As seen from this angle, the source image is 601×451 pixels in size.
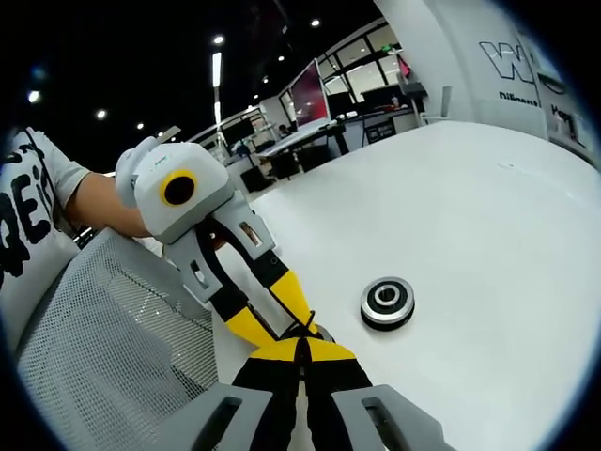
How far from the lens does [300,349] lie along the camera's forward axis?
92 millimetres

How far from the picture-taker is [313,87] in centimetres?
53.4

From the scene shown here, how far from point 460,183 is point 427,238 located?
0.532ft

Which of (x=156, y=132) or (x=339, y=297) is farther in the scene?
(x=156, y=132)

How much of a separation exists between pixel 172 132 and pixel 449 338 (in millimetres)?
4742

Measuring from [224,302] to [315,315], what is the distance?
0.082m

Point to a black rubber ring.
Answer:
(387, 320)

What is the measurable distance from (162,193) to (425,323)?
209mm

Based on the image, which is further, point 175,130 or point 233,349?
point 175,130

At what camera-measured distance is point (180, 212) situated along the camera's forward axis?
12.3 centimetres

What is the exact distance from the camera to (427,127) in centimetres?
64.8

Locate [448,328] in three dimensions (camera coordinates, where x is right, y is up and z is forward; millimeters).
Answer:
(108, -66, 107)

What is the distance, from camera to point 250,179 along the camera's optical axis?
348.2 cm

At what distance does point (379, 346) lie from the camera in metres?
0.123

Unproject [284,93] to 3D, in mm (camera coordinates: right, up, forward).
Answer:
(-475, 3737, 4083)

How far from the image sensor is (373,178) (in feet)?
1.214

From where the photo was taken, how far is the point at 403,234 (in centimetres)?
21.0

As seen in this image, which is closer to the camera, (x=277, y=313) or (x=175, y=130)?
(x=277, y=313)
